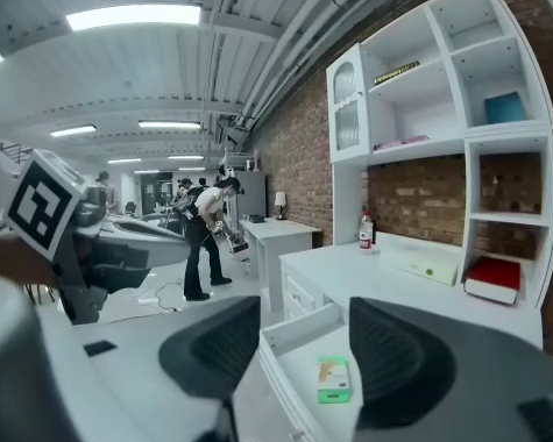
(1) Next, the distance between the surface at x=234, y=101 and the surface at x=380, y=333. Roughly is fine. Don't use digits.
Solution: Three hundred eighty-nine centimetres
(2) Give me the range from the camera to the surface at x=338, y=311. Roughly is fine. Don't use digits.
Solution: Fifty-five centimetres
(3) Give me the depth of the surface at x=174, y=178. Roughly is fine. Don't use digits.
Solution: Four hundred fifty-four centimetres
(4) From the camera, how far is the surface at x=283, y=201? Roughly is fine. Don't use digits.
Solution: Two hundred thirty-five centimetres
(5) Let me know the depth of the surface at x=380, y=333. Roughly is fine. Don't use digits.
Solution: Seven centimetres
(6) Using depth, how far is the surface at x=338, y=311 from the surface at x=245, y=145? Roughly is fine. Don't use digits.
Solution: Four hundred eighty-one centimetres
